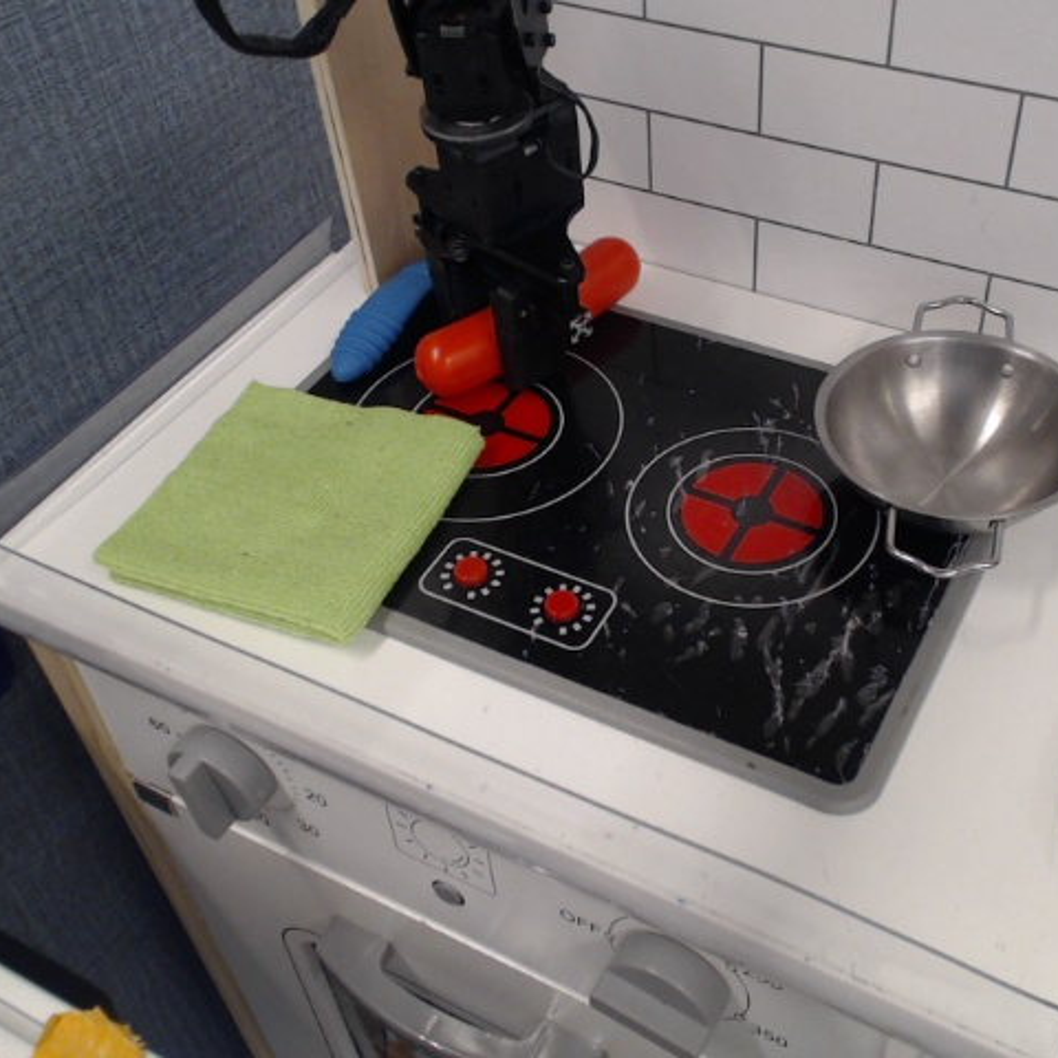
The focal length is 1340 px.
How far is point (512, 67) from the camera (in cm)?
46.4
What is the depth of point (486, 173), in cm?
47.5
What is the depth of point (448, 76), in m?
0.457
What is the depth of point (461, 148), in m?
0.475
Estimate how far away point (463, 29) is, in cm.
44.4
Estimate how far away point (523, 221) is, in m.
0.499
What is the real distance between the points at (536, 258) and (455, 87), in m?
0.065
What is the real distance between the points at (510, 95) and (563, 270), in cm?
6.2
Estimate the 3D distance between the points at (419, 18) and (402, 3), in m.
0.008
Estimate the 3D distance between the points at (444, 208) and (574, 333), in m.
0.074
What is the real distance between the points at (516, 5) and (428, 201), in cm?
10.2
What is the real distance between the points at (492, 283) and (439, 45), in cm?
9.9
